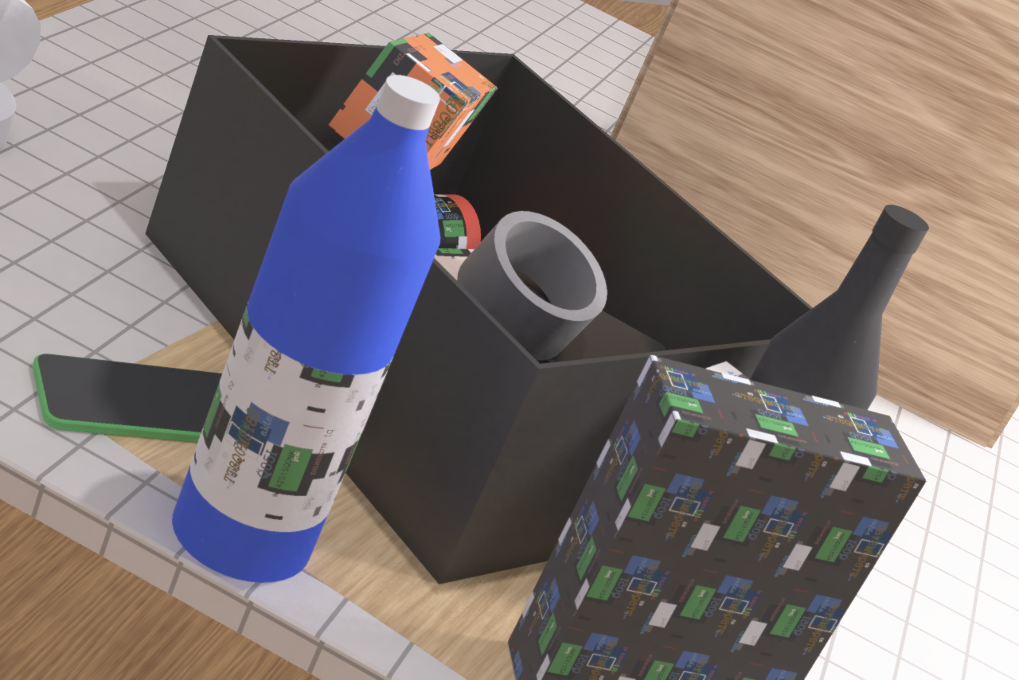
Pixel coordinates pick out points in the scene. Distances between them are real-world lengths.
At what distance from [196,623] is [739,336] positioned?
1.015m

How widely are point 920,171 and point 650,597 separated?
2.077 ft

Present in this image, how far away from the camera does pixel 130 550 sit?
1035 mm

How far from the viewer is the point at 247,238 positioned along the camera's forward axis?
122.4cm

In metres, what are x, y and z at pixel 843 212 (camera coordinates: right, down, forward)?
(0.290, -0.111, 1.512)

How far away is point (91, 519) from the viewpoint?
103.5 cm

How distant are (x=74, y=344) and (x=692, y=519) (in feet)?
1.491

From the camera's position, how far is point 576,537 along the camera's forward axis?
1008 millimetres

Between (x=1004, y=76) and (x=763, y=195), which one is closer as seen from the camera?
(x=1004, y=76)

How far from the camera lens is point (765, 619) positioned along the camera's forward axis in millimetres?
1008

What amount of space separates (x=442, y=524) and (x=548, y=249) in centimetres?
24.4

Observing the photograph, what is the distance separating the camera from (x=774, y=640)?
1.019m

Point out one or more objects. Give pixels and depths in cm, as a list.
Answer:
- bottle [314, 345]: 94.8 cm

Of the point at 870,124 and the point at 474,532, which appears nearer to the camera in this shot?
the point at 474,532

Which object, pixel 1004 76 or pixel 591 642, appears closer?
pixel 591 642

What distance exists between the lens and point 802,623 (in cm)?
101.5

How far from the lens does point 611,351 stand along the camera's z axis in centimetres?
125.2

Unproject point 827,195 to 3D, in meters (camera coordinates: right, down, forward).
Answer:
(0.276, -0.125, 1.510)
